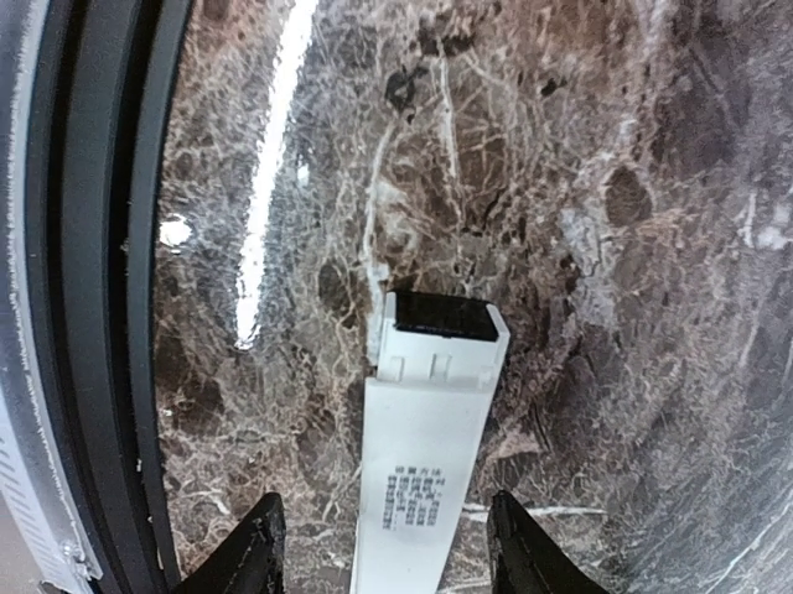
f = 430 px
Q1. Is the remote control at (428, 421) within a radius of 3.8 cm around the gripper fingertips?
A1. yep

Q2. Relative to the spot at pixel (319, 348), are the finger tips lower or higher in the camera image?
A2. lower

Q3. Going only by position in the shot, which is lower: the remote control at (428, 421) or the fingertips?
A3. the fingertips

